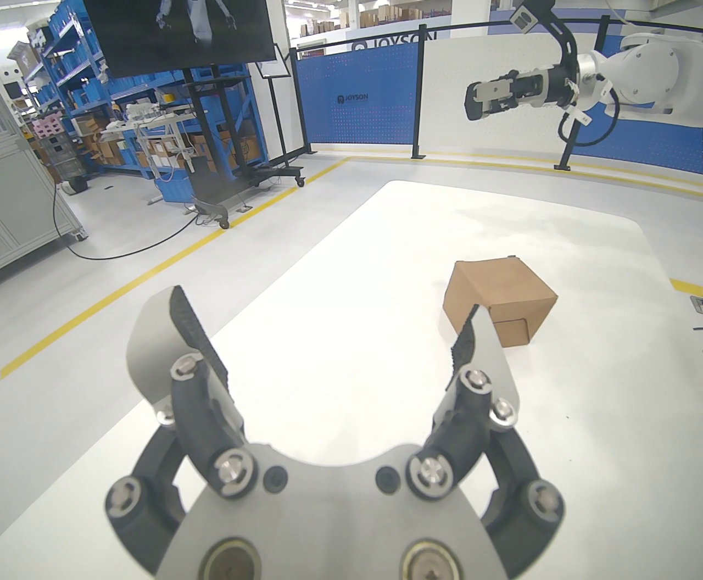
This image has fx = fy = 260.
At what distance from the camera does the surface at (x=228, y=39) appear, in m?
=> 1.791
camera-to-surface at (x=295, y=57) minus camera-to-surface at (x=101, y=39), in m?
=> 1.703
Check if the surface at (x=322, y=413) is closer to camera than the surface at (x=169, y=508). True or false?
=> false
